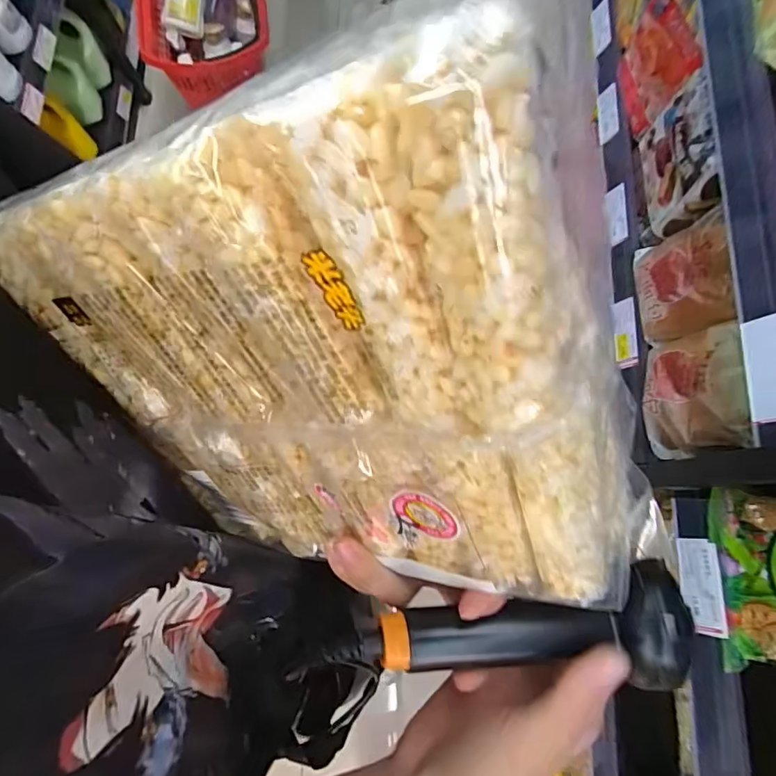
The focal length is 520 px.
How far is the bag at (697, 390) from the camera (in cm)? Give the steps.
Endpoints: (692, 334), (691, 457)
Physical size ~ 14.6 cm
Size in the image = sqrt((692 - 691)**2 + (457 - 334)**2) = 123 px
Distance = focal length * physical size / size in the image = 520 * 14.6 / 123 = 61.7 cm
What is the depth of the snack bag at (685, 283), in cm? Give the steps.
Endpoints: (720, 206), (649, 344)
Physical size ~ 19.4 cm
Size in the image = sqrt((720 - 649)**2 + (344 - 206)**2) = 155 px
Distance = focal length * physical size / size in the image = 520 * 19.4 / 155 = 65.1 cm
